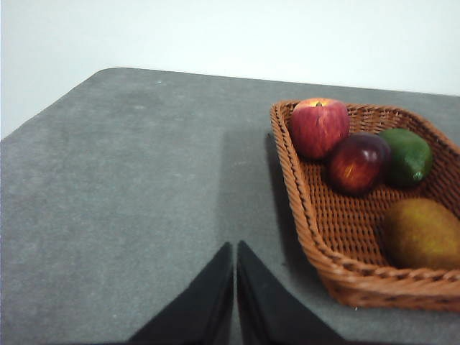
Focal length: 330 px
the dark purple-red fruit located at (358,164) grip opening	6.8 cm
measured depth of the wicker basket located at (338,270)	19.6 cm
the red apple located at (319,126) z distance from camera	36.1 cm
